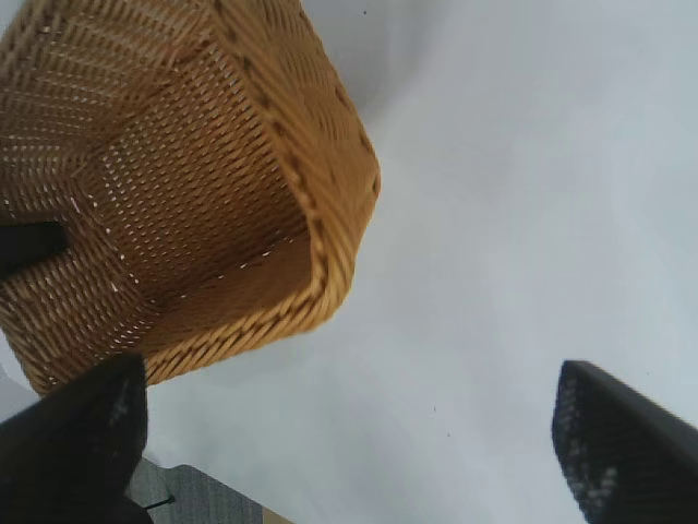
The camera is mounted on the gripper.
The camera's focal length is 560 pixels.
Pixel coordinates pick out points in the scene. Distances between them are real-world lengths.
| Distance (pixel (x=132, y=377), pixel (x=446, y=162)) | 0.219 m |
| pixel (x=132, y=377) distance from viewpoint | 0.109 m |
| pixel (x=481, y=475) depth from viewpoint | 0.328 m |
| measured depth of pixel (x=359, y=26) | 0.305 m |
| measured distance pixel (x=359, y=26) to pixel (x=381, y=195) | 0.095 m |
| distance from camera to pixel (x=381, y=195) | 0.319 m |
